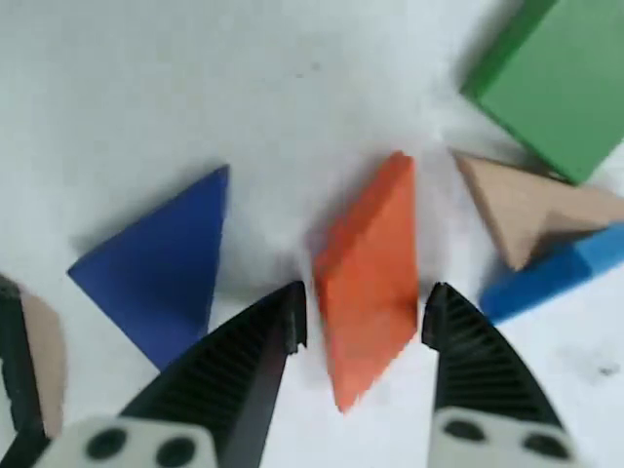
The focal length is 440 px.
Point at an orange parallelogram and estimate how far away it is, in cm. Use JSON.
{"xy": [370, 264], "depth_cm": 12.9}
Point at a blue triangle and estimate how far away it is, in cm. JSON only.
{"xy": [161, 268], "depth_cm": 13.3}
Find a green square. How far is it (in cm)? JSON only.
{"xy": [551, 82], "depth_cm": 10.7}
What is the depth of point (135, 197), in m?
0.12
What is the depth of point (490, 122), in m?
0.12
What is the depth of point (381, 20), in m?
0.11
